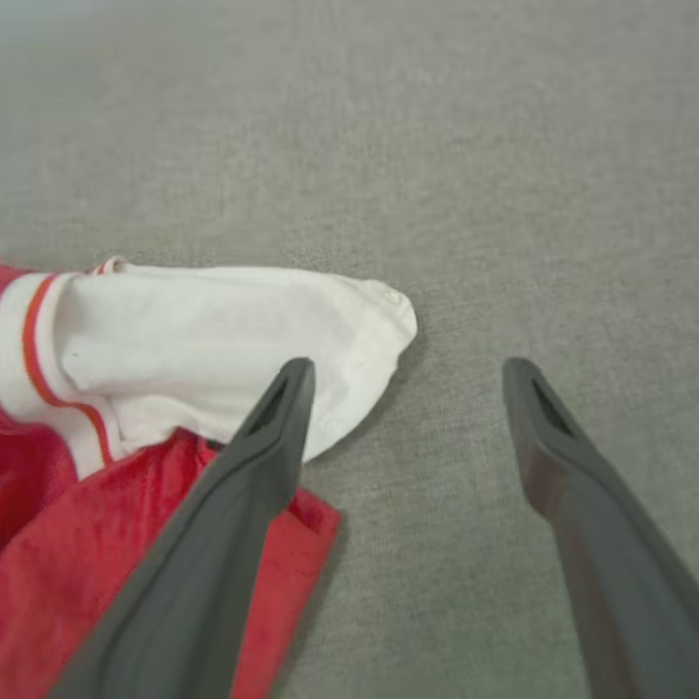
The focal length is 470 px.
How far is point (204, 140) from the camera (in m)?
0.218
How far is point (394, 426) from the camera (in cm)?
16.2
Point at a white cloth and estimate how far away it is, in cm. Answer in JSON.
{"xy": [177, 338], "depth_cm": 14.1}
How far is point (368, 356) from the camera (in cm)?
15.6
